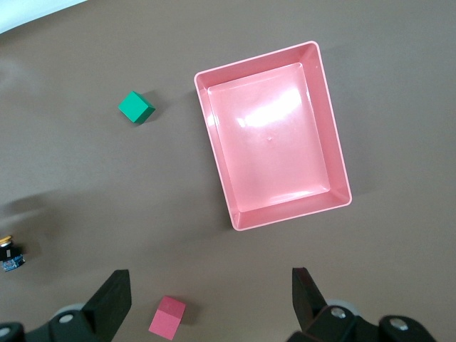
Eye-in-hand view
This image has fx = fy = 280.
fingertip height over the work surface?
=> The tips are 48.1 cm up.
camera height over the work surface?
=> The camera is at 63.6 cm.
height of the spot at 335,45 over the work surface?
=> Its height is 0.0 cm.
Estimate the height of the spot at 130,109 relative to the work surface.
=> Its height is 4.9 cm.
